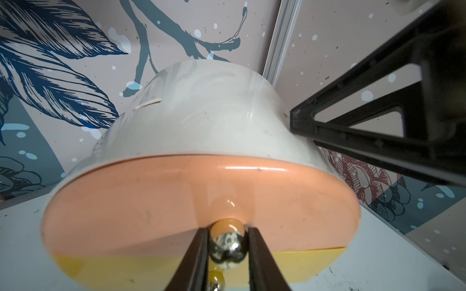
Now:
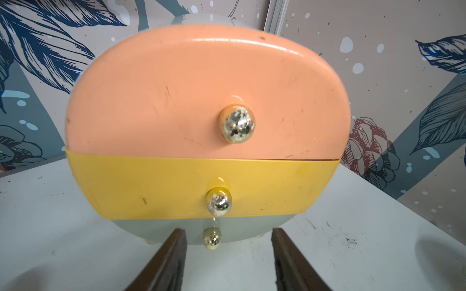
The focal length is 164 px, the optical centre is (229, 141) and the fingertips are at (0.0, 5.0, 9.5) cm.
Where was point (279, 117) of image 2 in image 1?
[278, 224]
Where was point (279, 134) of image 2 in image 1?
[278, 235]
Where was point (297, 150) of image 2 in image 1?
[298, 245]
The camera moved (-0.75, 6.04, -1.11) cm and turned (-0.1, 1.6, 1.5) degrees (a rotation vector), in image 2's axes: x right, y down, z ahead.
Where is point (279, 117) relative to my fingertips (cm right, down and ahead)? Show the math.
In image 1: (278, 224)
Lens distortion: small
Without the rotation = (278, 224) rotated by (0.1, -1.6, -1.5) degrees = (275, 222)
Disparity in y = 222 − 117 = 105 px
Pixels from centre = 222 − 141 = 81 px
Depth = (focal length × move down − pixels from centre × move ahead) / disparity = (164 × 6.04 − 81 × (-1.11)) / 105 = (990.56 − (-89.91)) / 105 = 1080.47 / 105 = 10.3 cm
Right of the camera = (x − centre x) × depth / focal length = (279 − 229) × 10.3 / 164 = 3.1 cm
Down from the camera = (y − centre y) × depth / focal length = (117 − 141) × 10.3 / 164 = -1.5 cm
From the fingertips = (right, down, depth) − fingertips = (3.1, -1.5, 10.3) − (0.0, 5.0, 9.5) = (3.1, -6.5, 0.8) cm
Between the fingers? no
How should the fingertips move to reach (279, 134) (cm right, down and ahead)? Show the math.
In image 1: (278, 235)
Lens distortion: small
Without the rotation = (278, 235) rotated by (0.1, -1.6, -1.5) degrees = (275, 233)
Disparity in y = 233 − 134 = 99 px
Pixels from centre = 233 − 141 = 92 px
Depth = (focal length × move down − pixels from centre × move ahead) / disparity = (164 × 6.04 − 92 × (-1.11)) / 99 = (990.56 − (-102.12)) / 99 = 1092.68 / 99 = 11.0 cm
Right of the camera = (x − centre x) × depth / focal length = (279 − 229) × 11.0 / 164 = 3.4 cm
Down from the camera = (y − centre y) × depth / focal length = (134 − 141) × 11.0 / 164 = -0.5 cm
From the fingertips = (right, down, depth) − fingertips = (3.4, -0.5, 11.0) − (0.0, 5.0, 9.5) = (3.4, -5.5, 1.5) cm
Between the fingers? no
